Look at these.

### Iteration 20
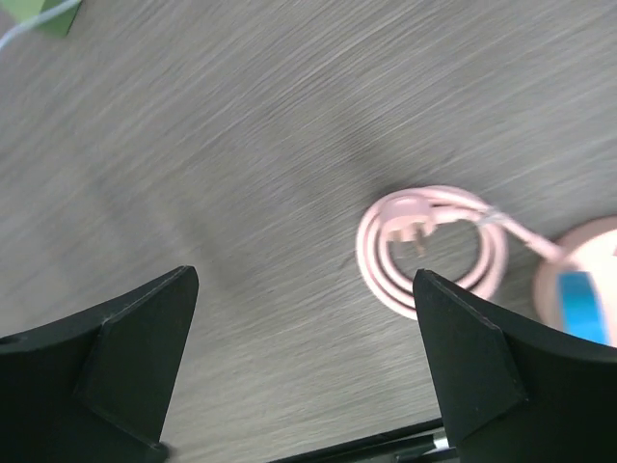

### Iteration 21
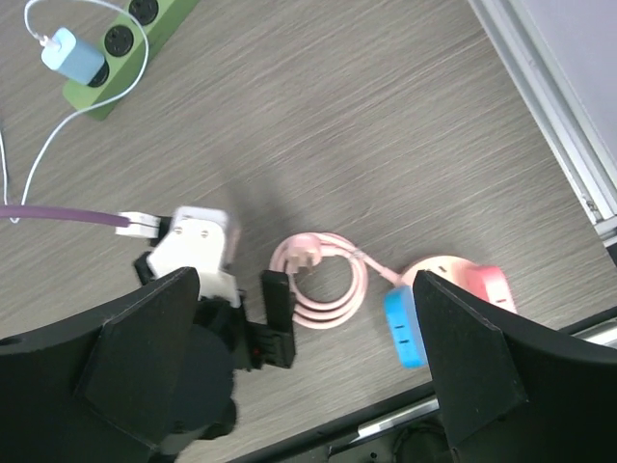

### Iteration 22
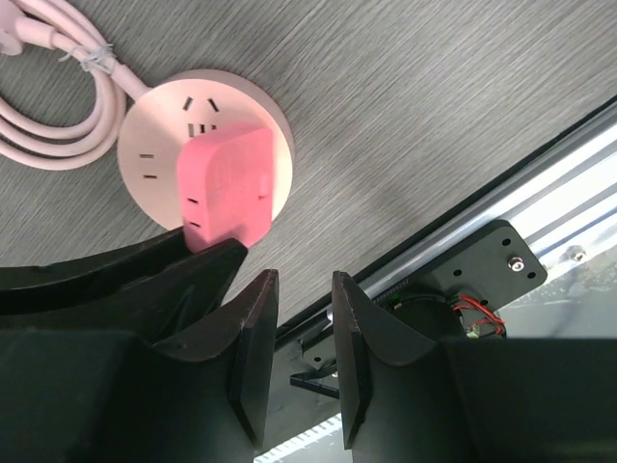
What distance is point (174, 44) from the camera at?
Maybe 21.1 cm.
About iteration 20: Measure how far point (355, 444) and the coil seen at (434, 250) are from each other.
About 19.2 cm apart.
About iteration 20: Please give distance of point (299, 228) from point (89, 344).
I get 22.8 cm.
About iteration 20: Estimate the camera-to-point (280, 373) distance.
Approximately 33.6 cm.
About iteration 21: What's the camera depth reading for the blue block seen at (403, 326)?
31.8 cm from the camera.
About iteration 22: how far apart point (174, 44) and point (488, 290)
approx 27.7 cm
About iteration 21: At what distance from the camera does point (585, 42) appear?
I'd estimate 34.9 cm.
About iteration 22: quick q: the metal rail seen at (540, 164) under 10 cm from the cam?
No
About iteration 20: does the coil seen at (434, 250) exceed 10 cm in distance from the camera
Yes
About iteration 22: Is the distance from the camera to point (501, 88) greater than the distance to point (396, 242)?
No
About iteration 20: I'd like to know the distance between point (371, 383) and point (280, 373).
Straight line: 8.1 cm.
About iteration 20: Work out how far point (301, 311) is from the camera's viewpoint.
About 31.7 cm.
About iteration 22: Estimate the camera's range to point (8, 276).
About 13.7 cm from the camera.
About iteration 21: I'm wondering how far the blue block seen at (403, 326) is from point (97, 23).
~49.9 cm
